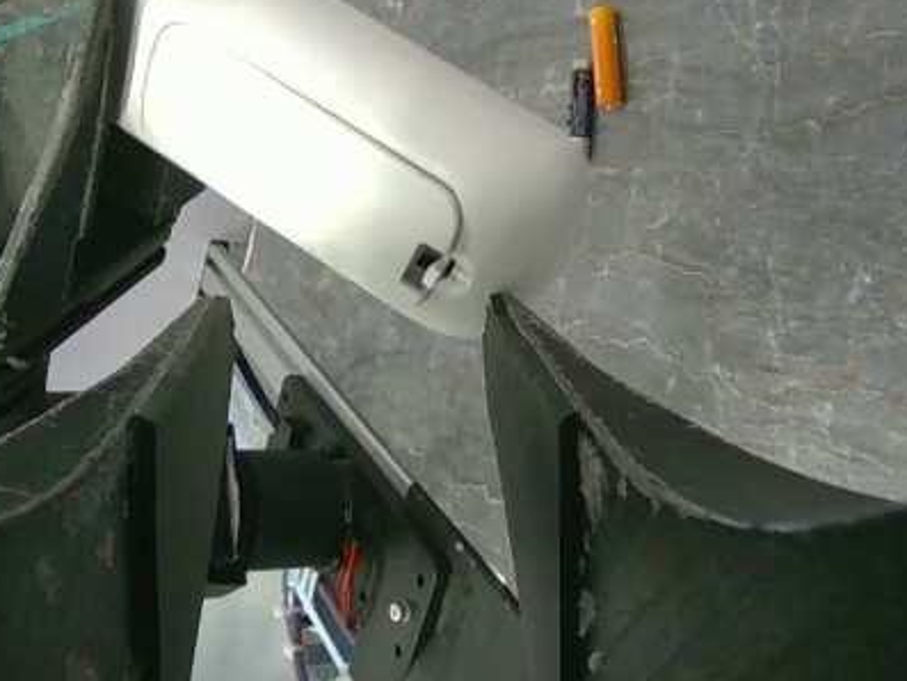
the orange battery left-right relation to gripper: right
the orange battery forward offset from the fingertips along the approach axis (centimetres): 21.0
